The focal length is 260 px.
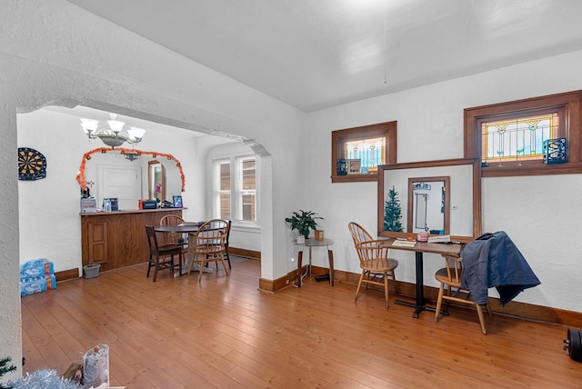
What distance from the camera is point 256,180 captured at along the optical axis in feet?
18.6

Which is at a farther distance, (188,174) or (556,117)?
(188,174)

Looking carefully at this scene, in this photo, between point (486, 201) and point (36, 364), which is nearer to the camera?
point (36, 364)

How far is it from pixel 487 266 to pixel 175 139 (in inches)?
230

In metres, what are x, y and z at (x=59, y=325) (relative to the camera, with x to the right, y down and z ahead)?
(-2.39, 1.36, 2.72)

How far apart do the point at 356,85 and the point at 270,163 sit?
57.7 inches

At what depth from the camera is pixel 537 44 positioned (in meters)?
2.40

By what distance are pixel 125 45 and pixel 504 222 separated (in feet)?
13.2

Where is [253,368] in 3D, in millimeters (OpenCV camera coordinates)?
(-295, 1362, 2062)

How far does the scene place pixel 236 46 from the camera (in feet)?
7.70

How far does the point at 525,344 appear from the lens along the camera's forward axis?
2.35 metres

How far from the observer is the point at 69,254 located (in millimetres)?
4215

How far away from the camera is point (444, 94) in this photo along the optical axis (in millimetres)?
3184

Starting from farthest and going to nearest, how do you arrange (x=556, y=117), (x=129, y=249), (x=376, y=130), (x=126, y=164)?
1. (x=126, y=164)
2. (x=129, y=249)
3. (x=376, y=130)
4. (x=556, y=117)

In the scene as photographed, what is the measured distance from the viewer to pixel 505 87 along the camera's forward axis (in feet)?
9.37

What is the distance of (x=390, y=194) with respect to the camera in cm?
353

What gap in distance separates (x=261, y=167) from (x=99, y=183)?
150 inches

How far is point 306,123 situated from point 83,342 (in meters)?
3.85

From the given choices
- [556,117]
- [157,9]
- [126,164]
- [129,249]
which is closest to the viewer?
[157,9]

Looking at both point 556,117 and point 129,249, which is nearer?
point 556,117

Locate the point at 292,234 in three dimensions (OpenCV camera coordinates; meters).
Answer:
(0.02, 0.60, 4.03)

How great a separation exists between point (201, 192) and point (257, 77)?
4.10 meters

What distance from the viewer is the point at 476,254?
245 centimetres
